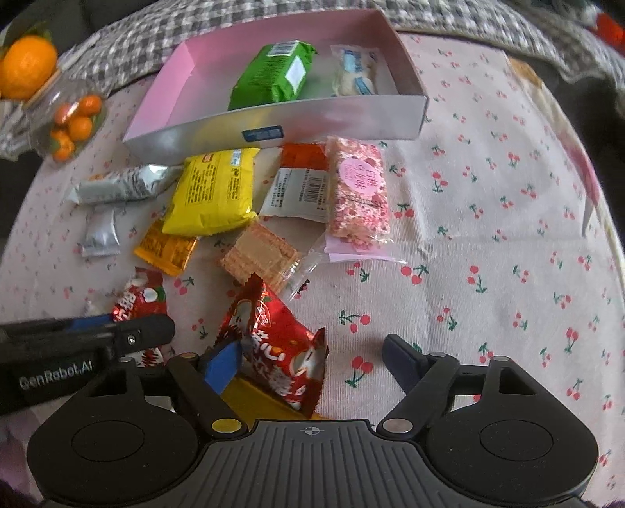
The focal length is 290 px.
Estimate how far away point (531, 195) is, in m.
0.181
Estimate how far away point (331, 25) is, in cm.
25.9
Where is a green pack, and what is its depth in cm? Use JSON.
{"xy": [276, 73], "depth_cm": 19.8}
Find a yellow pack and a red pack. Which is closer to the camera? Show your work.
Yellow pack: pixel (211, 201), depth ≈ 17.3 cm
Red pack: pixel (287, 355), depth ≈ 12.3 cm
Compare the depths: 12.3 < 17.3
Closer to the camera: red pack
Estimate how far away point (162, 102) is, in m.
0.247
